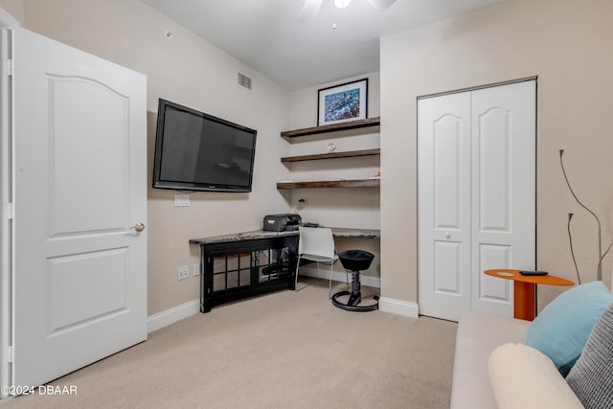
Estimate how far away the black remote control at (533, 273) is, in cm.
193.1
